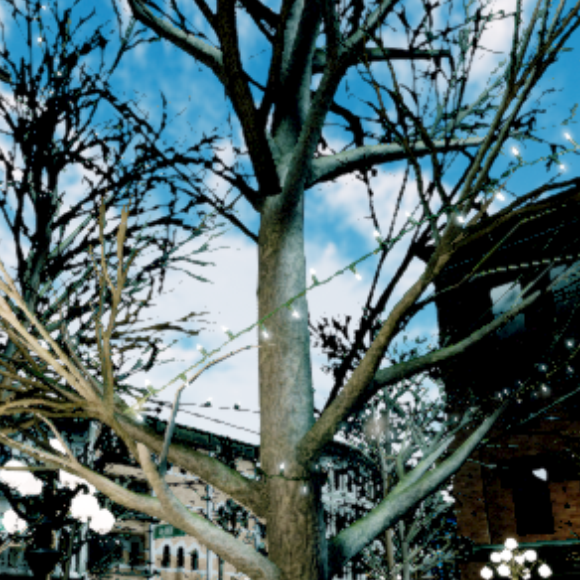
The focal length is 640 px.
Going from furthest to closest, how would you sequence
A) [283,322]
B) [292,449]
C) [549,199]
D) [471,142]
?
[549,199], [471,142], [283,322], [292,449]

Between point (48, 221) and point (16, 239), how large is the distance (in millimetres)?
543

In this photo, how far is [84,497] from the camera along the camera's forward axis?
5251mm

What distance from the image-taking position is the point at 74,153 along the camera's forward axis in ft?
26.2

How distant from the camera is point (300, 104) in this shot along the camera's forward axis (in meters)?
4.18

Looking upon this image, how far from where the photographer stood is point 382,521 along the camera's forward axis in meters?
3.15

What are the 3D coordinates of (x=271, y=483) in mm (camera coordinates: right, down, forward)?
(-97, 959, 2987)

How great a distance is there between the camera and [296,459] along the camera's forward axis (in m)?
2.99

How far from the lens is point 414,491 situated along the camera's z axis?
3171mm

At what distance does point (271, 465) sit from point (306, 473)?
179 mm

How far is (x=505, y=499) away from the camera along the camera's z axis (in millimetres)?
18245

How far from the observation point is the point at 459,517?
18.6 meters

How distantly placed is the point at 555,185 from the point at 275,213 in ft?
5.49

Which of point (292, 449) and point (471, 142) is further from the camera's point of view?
point (471, 142)

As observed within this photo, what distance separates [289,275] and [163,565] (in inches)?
1213

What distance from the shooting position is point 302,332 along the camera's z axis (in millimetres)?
3319

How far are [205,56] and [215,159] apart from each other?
5.40 feet

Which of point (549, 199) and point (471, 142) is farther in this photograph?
point (549, 199)

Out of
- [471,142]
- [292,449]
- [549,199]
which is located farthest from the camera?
[549,199]

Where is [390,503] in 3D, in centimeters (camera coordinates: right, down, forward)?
(51, 112, 319)

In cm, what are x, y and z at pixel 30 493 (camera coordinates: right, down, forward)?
(-261, 204, 591)

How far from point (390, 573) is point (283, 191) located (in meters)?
13.5
